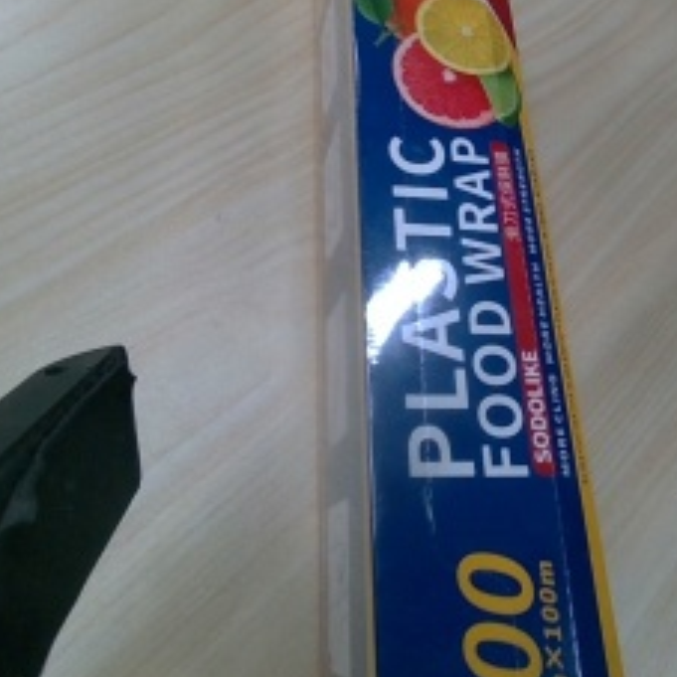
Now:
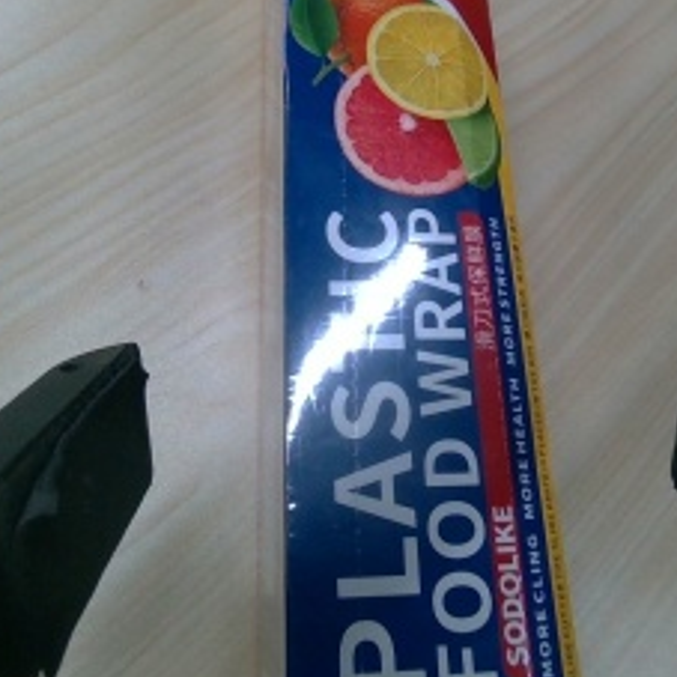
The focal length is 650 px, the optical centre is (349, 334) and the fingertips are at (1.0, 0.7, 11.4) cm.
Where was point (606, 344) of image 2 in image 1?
[604, 285]
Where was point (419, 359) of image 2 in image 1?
[462, 244]
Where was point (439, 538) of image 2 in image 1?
[482, 370]
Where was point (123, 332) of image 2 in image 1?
[204, 254]
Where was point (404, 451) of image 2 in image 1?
[453, 308]
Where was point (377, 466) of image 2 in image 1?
[433, 317]
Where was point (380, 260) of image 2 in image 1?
[431, 173]
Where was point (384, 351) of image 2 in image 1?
[435, 237]
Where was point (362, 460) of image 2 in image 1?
[423, 312]
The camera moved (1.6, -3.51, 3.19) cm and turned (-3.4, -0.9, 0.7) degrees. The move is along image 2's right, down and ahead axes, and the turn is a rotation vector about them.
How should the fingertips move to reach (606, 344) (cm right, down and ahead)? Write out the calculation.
In image 1: (604, 285)
Lens distortion: small
Corrected for the turn = (604, 285) rotated by (3.4, 0.9, -0.7) degrees = (617, 242)
Parallax in y = 242 − 344 = -102 px
Pixels from centre = 242 − 334 = -92 px
Depth = (focal length × move down − pixels from centre × move ahead) ÷ parallax = (650 × (-3.51) − (-92) × 3.19) ÷ (-102) = (-2281.5 − (-293.48)) ÷ (-102) = -1988.02 ÷ (-102) = 19.5 cm
Right of the camera = (x − centre x) × depth ÷ focal length = (606 − 349) × 19.5 ÷ 650 = 7.7 cm
Down from the camera = (y − centre y) × depth ÷ focal length = (344 − 334) × 19.5 ÷ 650 = 0.3 cm
From the fingertips = (right, down, depth) − fingertips = (7.7, 0.3, 19.5) − (1.0, 0.7, 11.4) = (6.7, -0.4, 8.1) cm
Would closing now pinch that exact spot? no
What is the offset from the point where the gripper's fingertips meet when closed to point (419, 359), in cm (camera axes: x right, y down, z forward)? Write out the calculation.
In image 1: (462, 244)
Lens distortion: small
Corrected for the turn = (462, 244) rotated by (3.4, 0.9, -0.7) degrees = (472, 203)
Parallax in y = 203 − 359 = -156 px
Pixels from centre = 203 − 334 = -131 px
Depth = (focal length × move down − pixels from centre × move ahead) ÷ parallax = (650 × (-3.51) − (-131) × 3.19) ÷ (-156) = (-2281.5 − (-417.89)) ÷ (-156) = -1863.61 ÷ (-156) = 11.9 cm
Right of the camera = (x − centre x) × depth ÷ focal length = (419 − 349) × 11.9 ÷ 650 = 1.3 cm
Down from the camera = (y − centre y) × depth ÷ focal length = (359 − 334) × 11.9 ÷ 650 = 0.5 cm
From the fingertips = (right, down, depth) − fingertips = (1.3, 0.5, 11.9) − (1.0, 0.7, 11.4) = (0.3, -0.2, 0.5) cm
Would closing now pinch that exact spot? maybe
